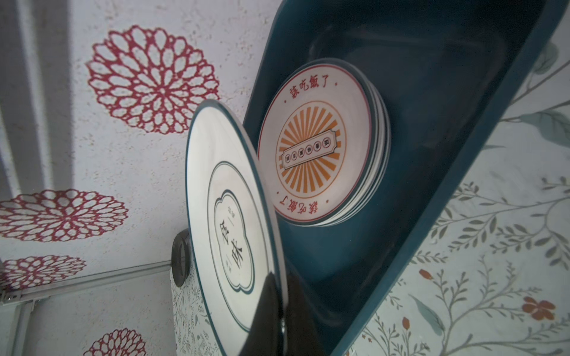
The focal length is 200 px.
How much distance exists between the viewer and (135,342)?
665 mm

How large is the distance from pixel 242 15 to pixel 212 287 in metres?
0.318

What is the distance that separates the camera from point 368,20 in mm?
223

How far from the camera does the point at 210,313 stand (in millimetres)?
183

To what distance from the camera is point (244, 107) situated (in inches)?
15.43

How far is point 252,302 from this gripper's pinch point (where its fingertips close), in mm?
59

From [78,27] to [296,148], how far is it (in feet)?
0.908

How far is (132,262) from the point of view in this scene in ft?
2.360

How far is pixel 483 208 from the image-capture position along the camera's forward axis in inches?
6.24

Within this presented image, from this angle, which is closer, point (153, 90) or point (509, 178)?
point (509, 178)

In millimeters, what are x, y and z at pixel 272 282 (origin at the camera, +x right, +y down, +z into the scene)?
(-5, 44, 85)

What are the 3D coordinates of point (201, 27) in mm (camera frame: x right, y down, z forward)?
(-109, -183, 266)

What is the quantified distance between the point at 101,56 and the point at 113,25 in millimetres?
42

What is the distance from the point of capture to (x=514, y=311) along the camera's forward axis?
144 millimetres

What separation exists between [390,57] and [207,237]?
25.9 centimetres

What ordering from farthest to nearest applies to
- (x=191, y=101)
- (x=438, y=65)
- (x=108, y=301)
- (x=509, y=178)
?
1. (x=108, y=301)
2. (x=191, y=101)
3. (x=438, y=65)
4. (x=509, y=178)

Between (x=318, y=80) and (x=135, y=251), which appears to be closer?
(x=318, y=80)

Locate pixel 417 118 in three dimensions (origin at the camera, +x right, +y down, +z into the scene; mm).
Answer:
(130, -50, 193)

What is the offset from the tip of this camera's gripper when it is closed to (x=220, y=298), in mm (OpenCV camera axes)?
(-55, 55, 85)

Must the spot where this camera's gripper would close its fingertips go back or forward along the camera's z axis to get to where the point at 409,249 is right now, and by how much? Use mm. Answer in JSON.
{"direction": "forward", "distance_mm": 35}

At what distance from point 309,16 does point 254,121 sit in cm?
14.3

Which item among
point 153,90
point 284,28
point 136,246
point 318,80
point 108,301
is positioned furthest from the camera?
point 108,301

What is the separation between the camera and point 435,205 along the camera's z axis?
0.122 meters

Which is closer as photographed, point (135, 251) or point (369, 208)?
point (369, 208)

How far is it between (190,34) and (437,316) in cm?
40.4

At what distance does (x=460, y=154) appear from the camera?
0.116 m

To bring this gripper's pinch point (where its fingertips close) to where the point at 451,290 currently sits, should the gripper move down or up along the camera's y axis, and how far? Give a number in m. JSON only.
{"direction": "down", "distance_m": 0.044}
